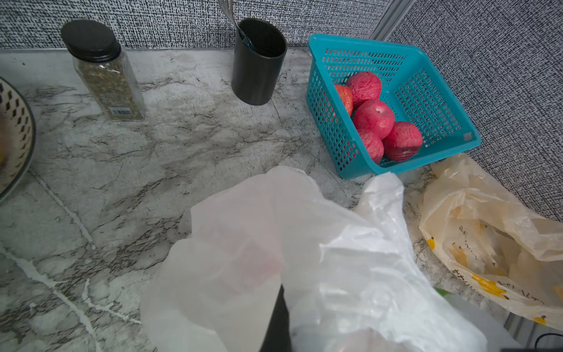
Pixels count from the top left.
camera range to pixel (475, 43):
17.9 inches
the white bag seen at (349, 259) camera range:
2.6 inches
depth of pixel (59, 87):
10.3 inches
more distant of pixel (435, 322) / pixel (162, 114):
Pixel (162, 114)
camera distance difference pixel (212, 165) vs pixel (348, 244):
8.9 inches
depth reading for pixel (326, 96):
13.0 inches
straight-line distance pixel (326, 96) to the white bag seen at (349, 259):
12.2 inches
